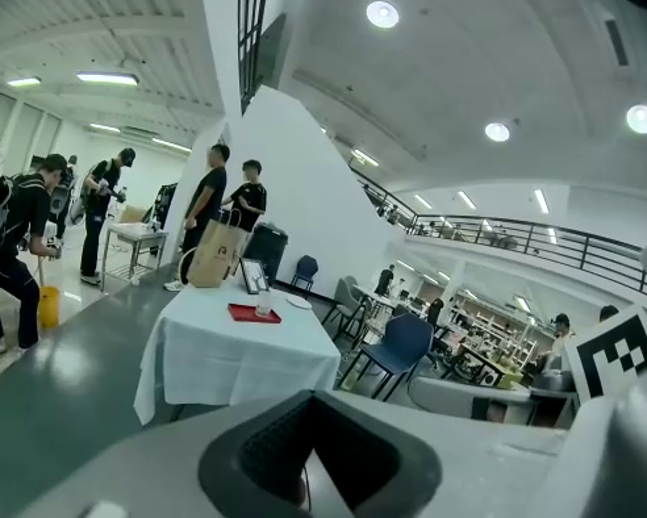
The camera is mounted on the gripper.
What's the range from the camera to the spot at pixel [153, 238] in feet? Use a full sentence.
The distance from the camera to the spot at pixel [153, 238] is 6.1 ft.
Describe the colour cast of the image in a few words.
Slight cool green tint
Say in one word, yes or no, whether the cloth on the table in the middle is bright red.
No
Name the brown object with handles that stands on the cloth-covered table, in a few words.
A paper bag
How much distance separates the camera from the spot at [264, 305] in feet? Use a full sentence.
Relative to the camera, the spot at [264, 305] sits at a depth of 2.3 ft.
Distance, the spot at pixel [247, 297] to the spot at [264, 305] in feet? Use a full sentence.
distance from the spot at pixel [247, 297] to the spot at [264, 305] is roughly 0.6 ft
